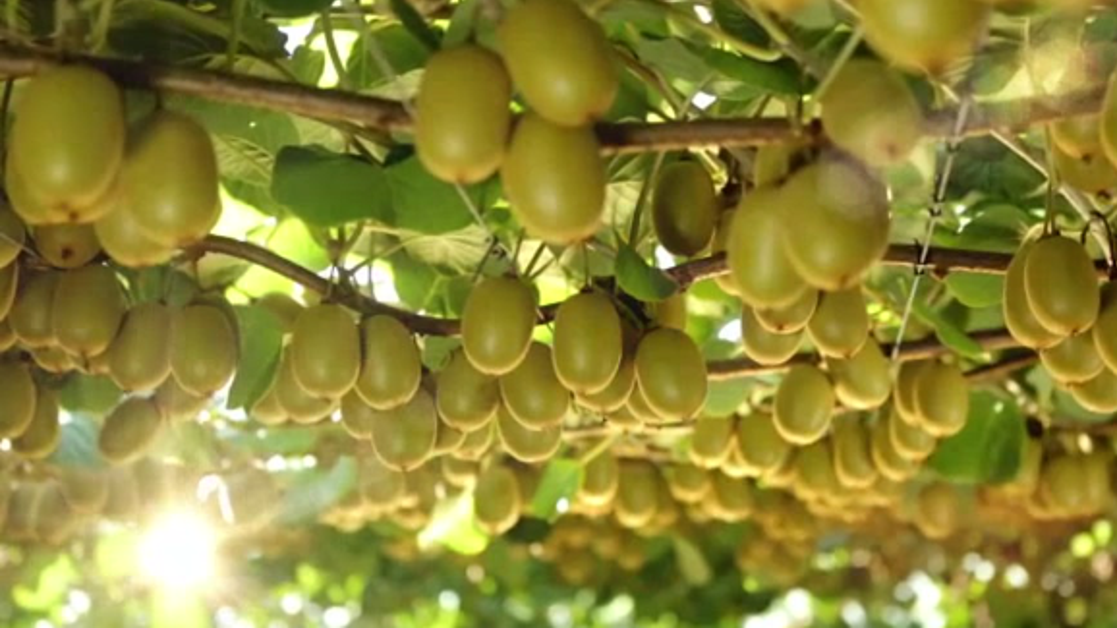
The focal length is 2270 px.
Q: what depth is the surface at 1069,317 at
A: 110.7 cm
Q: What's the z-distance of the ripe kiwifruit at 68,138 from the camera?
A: 96.0 cm
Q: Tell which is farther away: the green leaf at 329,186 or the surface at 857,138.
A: The green leaf at 329,186
